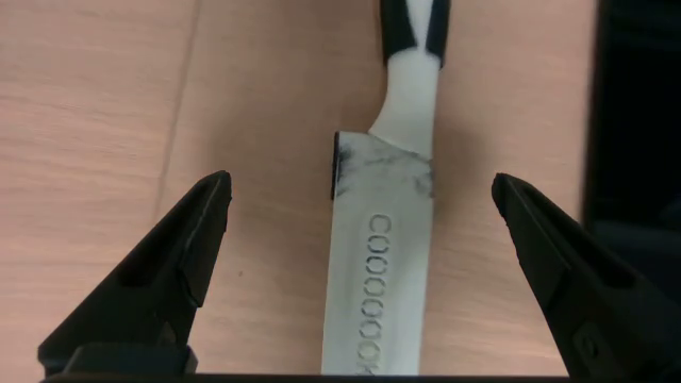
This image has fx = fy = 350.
Q: Is point <69, 60> more distant from the camera than 10 centimetres? Answer in JSON.
A: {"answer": true}
Q: Can you tell how far the wooden worktop located at <106, 106> is from the camera in cm? Answer in JSON.
A: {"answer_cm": 16.5}
Q: What's the as-the-crow-flies distance from the white speckled knife located at <384, 255> to the wooden worktop located at <106, 106> in cm? Answer in JSON.
A: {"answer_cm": 14.8}
